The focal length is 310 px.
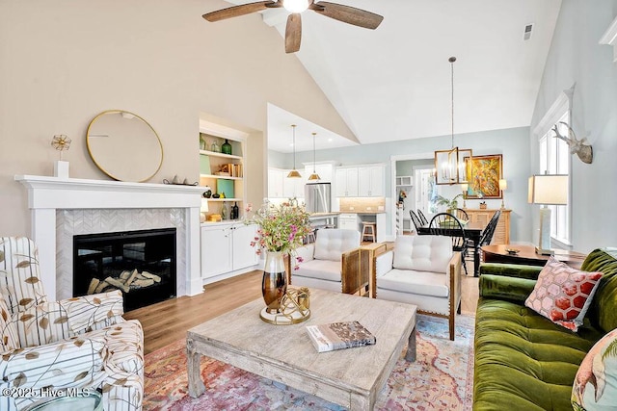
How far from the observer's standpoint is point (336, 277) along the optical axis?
10.3 feet

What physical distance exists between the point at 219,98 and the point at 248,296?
2.69 m

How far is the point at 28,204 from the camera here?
8.42 ft

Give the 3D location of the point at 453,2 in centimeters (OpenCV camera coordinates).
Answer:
(199, -280, 422)

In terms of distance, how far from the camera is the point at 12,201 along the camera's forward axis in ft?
8.22

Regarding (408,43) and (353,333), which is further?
(408,43)

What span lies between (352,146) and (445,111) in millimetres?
2677

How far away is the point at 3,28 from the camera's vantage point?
2430 millimetres

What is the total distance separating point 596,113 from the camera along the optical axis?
9.21 ft

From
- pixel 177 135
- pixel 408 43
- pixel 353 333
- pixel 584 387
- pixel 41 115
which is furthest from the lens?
pixel 408 43

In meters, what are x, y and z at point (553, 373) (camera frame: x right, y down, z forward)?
(1.05, 0.72, 1.31)

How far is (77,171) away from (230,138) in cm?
254

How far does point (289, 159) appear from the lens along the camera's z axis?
955cm

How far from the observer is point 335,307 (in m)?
2.16

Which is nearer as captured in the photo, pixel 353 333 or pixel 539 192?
pixel 353 333

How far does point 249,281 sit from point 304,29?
4.11 m

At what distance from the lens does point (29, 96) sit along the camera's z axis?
2.56m

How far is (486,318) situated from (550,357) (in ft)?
1.59

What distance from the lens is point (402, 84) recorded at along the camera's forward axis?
605 centimetres

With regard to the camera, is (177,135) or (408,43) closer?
(177,135)

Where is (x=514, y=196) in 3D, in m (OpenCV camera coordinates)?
(4.64, -0.20, 6.92)

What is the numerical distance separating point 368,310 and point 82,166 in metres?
2.91

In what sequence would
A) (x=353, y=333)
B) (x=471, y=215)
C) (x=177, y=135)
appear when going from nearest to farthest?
(x=353, y=333) < (x=177, y=135) < (x=471, y=215)
